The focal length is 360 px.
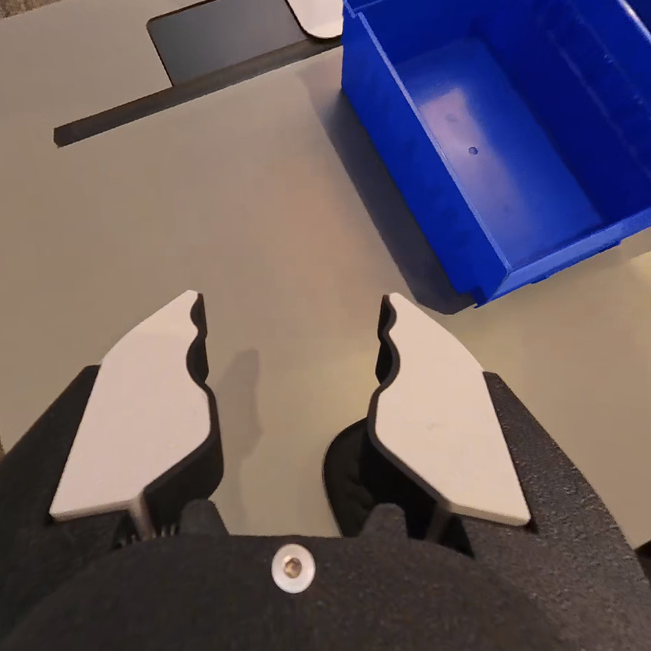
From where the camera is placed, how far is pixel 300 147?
379 mm

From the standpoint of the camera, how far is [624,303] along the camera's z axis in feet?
1.26

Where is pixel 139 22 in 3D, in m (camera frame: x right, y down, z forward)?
(-0.214, -0.348, 0.385)

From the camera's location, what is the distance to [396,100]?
0.977 feet

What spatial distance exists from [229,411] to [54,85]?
400mm

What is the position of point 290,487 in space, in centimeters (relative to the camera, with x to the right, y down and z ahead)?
(-3.3, 14.3, 32.2)

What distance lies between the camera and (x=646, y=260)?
396 mm

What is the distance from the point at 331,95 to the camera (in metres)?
0.39

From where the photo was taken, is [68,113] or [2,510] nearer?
[2,510]

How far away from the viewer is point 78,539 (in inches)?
2.11

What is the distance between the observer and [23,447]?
0.07m

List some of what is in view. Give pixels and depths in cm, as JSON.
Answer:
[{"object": "open blue bin", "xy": [518, 110], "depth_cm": 41.3}]

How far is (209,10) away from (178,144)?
176 mm

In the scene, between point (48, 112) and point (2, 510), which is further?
point (48, 112)

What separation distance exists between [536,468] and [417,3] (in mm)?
440

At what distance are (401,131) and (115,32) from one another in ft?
1.15

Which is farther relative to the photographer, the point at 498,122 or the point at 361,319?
the point at 498,122

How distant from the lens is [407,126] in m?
0.30
